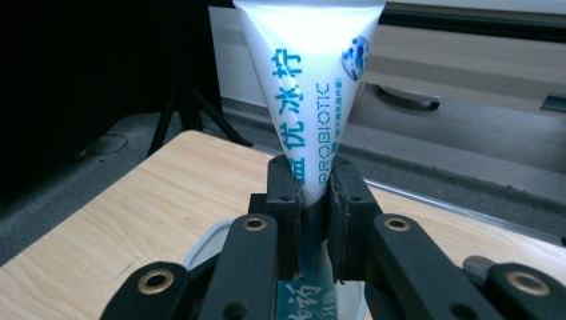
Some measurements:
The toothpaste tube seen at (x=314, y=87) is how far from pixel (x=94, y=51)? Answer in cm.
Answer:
148.2
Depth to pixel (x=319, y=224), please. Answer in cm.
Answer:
9.3
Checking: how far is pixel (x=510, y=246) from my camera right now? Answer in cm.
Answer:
38.0
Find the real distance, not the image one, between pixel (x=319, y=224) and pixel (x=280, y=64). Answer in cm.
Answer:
5.1
